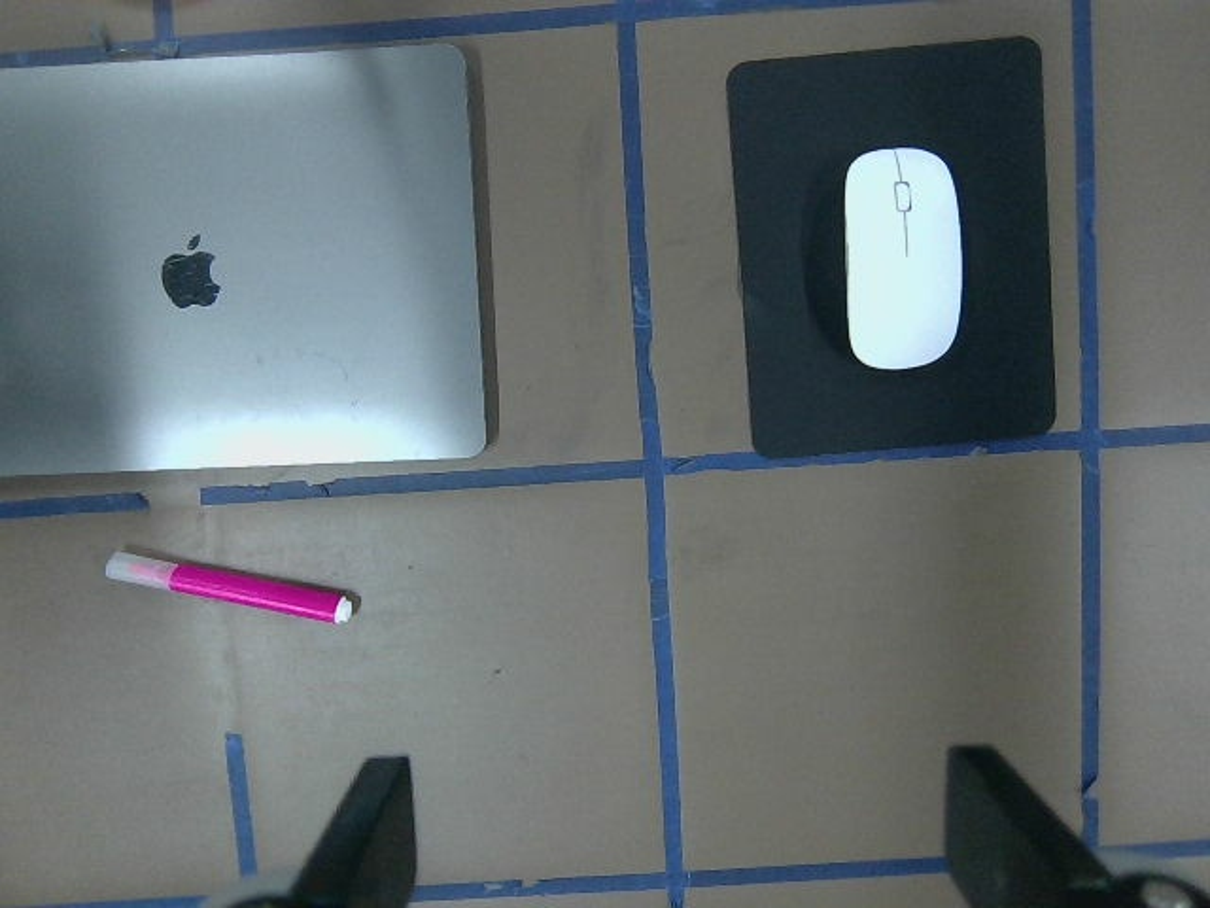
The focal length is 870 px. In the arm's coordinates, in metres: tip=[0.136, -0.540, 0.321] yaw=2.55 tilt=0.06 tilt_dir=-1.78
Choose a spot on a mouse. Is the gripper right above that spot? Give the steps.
Mouse: pixel (900, 254)
Going straight down, the gripper lands at: (645, 534)
Error right in the picture ≈ 0.132 m
Error up in the picture ≈ 0.146 m
Picture right, in the arm's axes = (cos(yaw), sin(yaw)) = (cos(2.55), sin(2.55)) = (-0.830, 0.558)
Picture up, in the arm's axes = (-sin(yaw), cos(yaw)) = (-0.558, -0.830)
Move = error right · picture right + error up · picture up = 0.132 · (-0.830, 0.558) + 0.146 · (-0.558, -0.830) = (-0.191, -0.048) m
Target = tip + move = (0.136, -0.540) + (-0.191, -0.048) = (-0.055, -0.588) m
Length of the move = √((-0.191)² + (-0.048)²) = 0.197 m
Lined up (within 0.02 m)? 0.197 ≥ 0.02, so no
